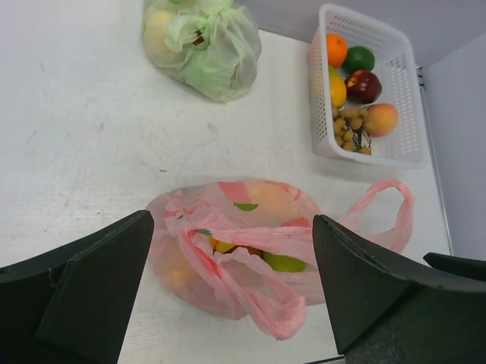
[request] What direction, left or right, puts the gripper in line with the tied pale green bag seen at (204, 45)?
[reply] Left.
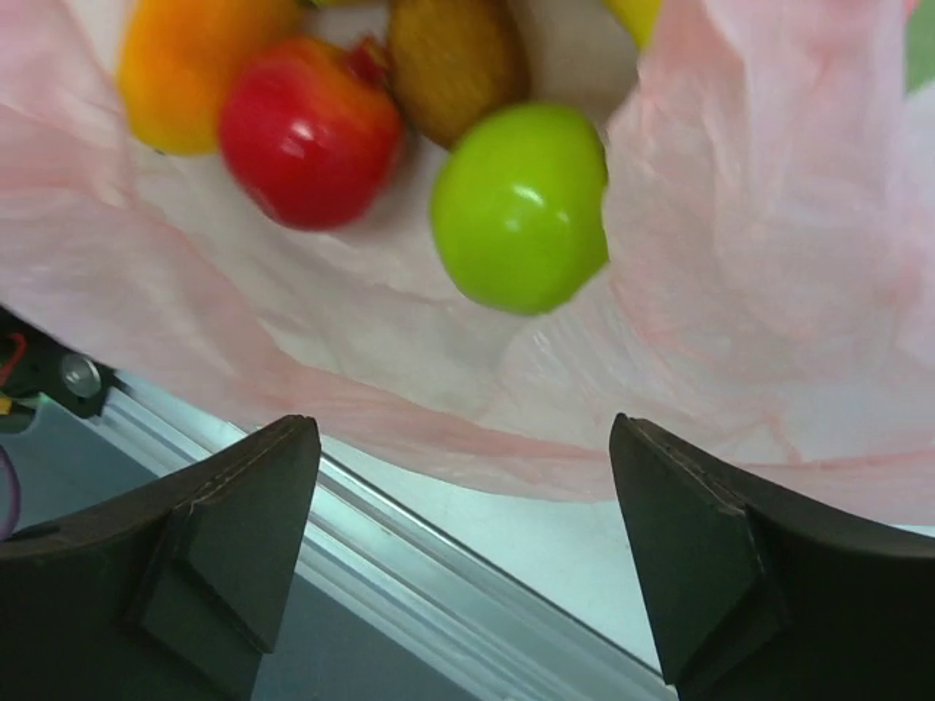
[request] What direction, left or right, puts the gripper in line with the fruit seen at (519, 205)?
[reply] Right.
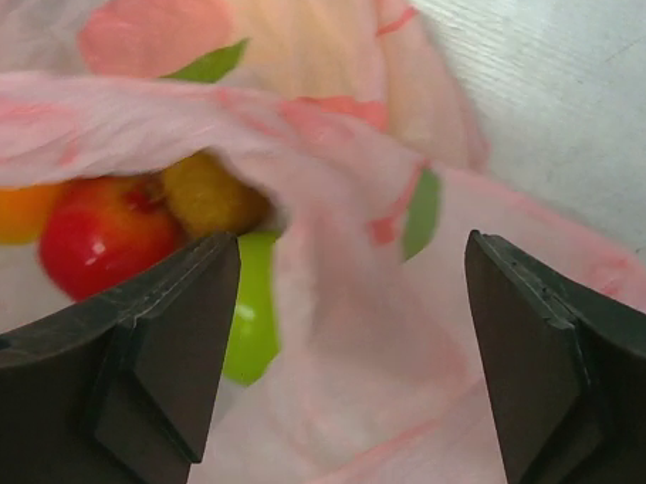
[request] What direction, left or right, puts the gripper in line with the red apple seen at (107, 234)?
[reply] Left.
